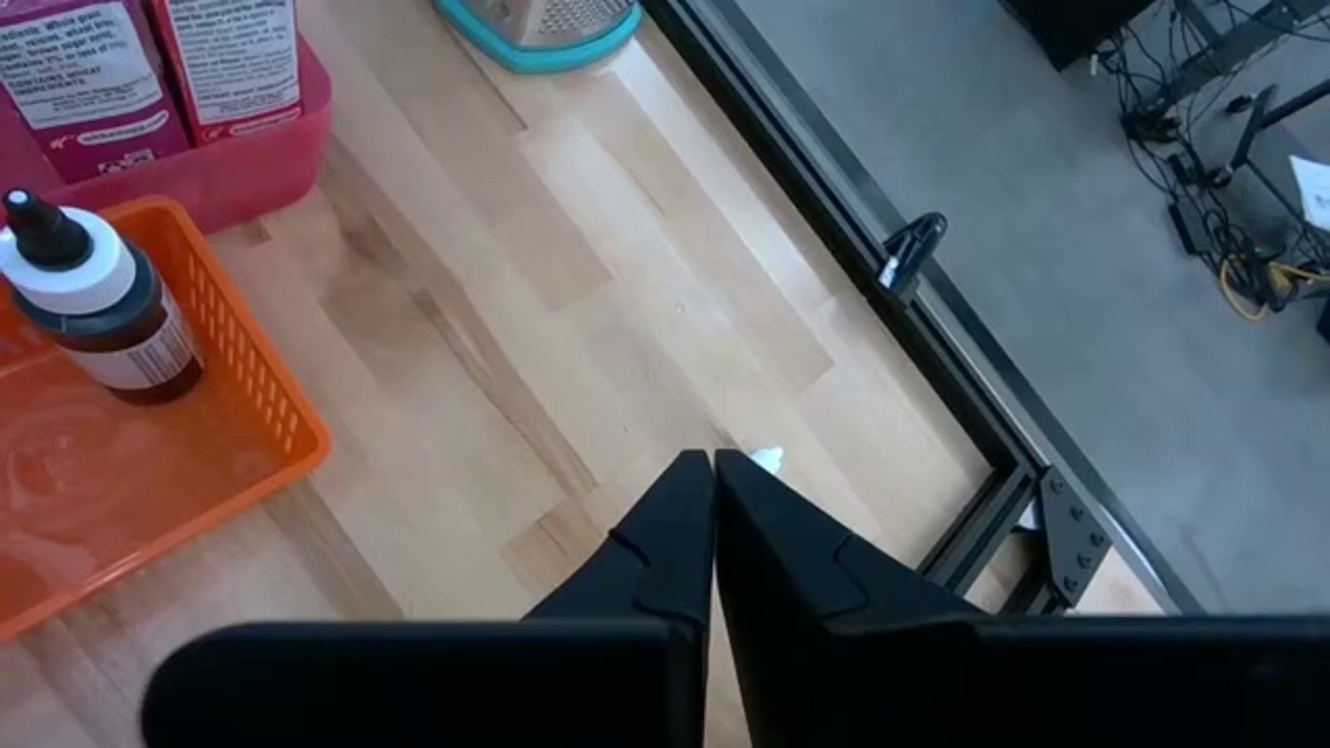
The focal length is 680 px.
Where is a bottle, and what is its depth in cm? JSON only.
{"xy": [90, 289], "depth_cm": 18.6}
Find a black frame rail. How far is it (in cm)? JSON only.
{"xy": [801, 148], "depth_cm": 42.9}
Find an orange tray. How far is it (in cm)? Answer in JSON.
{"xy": [127, 474], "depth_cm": 25.2}
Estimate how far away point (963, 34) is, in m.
2.178
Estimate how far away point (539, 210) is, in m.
0.360
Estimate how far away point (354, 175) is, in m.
0.327
